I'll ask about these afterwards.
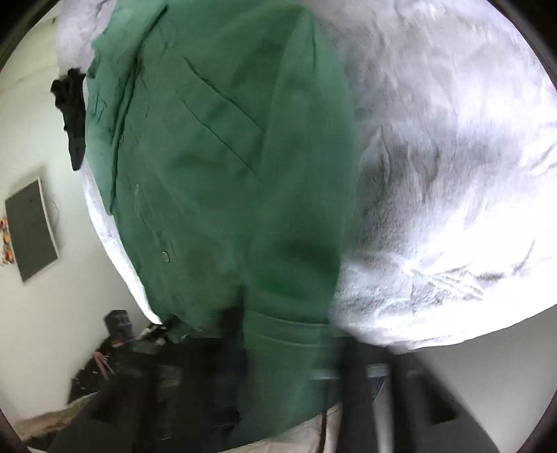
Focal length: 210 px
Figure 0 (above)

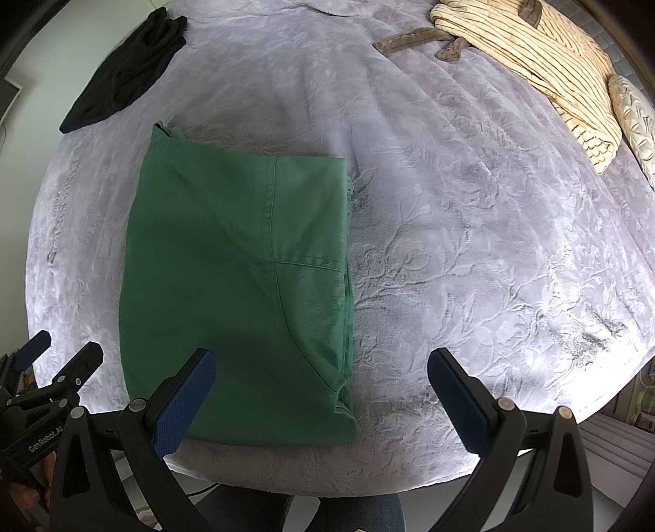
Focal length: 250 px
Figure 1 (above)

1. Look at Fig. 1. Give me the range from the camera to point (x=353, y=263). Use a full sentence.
The camera is separated from point (x=353, y=263) by 26.8 cm.
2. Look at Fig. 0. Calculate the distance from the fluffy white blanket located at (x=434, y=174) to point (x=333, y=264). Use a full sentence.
A string stretched from the fluffy white blanket located at (x=434, y=174) to point (x=333, y=264) would measure 7.0 cm.
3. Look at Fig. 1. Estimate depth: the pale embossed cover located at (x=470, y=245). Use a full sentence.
The estimated depth of the pale embossed cover located at (x=470, y=245) from the camera is 25.2 cm.
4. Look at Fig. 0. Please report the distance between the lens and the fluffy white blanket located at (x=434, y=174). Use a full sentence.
The camera sees the fluffy white blanket located at (x=434, y=174) at a depth of 8.3 cm.
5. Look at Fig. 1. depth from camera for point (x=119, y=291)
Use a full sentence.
The z-distance from the camera to point (x=119, y=291) is 27.5 cm.
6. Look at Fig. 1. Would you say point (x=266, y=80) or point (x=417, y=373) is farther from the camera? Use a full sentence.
For point (x=266, y=80) versus point (x=417, y=373), the deeper object is point (x=266, y=80).
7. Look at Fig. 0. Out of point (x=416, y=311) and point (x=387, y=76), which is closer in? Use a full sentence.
Weighing point (x=416, y=311) against point (x=387, y=76) for camera distance, the nearer is point (x=387, y=76).
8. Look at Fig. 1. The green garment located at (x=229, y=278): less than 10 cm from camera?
No
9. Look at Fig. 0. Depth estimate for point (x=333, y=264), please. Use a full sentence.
Relative to the camera, point (x=333, y=264) sits at a depth of 9.1 cm.
